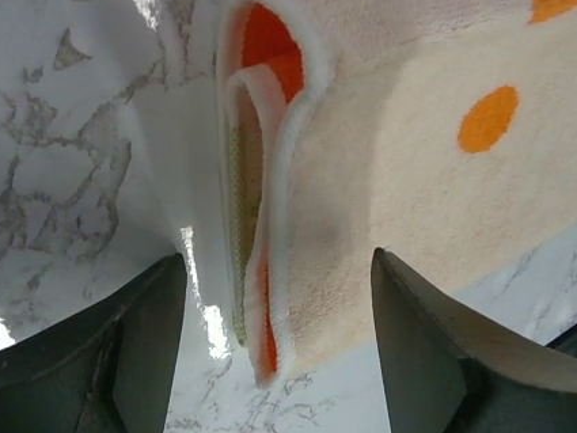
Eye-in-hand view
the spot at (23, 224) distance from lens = 12.0 centimetres
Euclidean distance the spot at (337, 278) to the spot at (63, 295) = 7.4 centimetres
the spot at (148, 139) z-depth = 12.6 centimetres
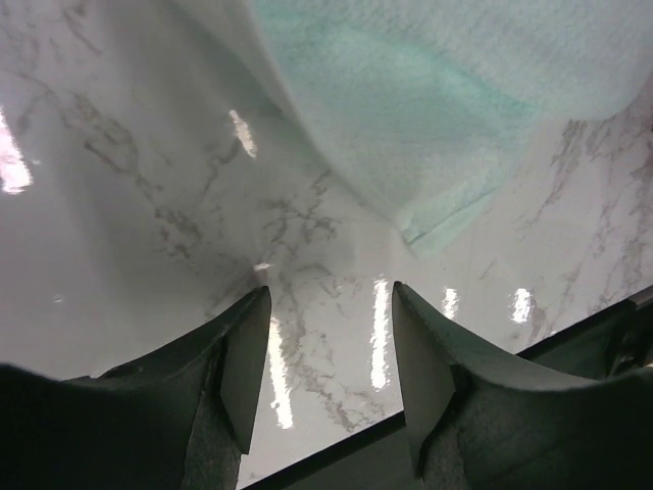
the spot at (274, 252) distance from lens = 14.7 centimetres
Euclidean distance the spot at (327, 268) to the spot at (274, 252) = 2.5 centimetres
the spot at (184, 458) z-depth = 6.9 centimetres
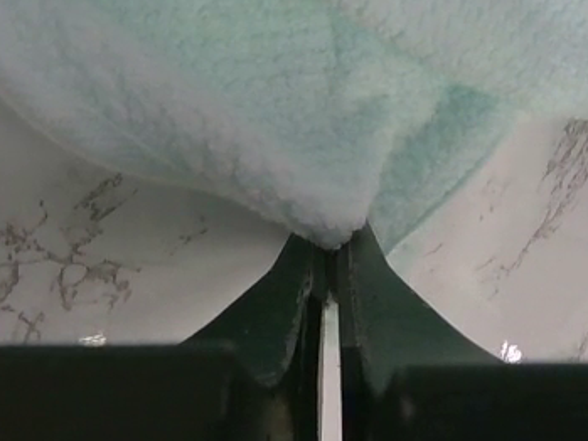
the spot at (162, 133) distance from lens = 11.4 centimetres
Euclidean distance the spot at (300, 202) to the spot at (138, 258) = 3.4 centimetres
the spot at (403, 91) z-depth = 14.1 centimetres
